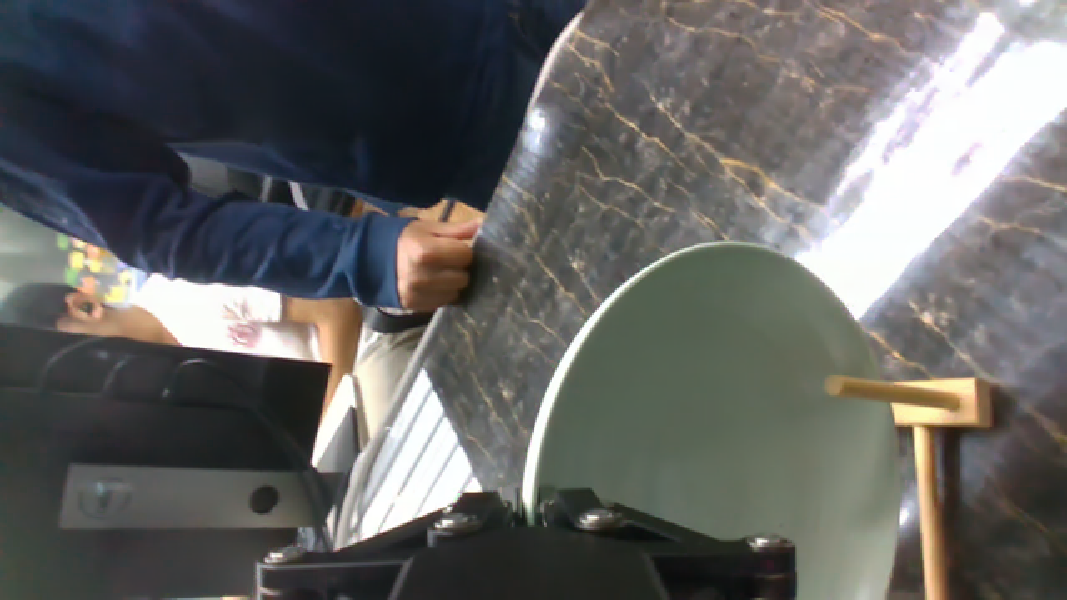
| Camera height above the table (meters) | 0.39 |
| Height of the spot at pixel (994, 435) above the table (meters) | 0.00 |
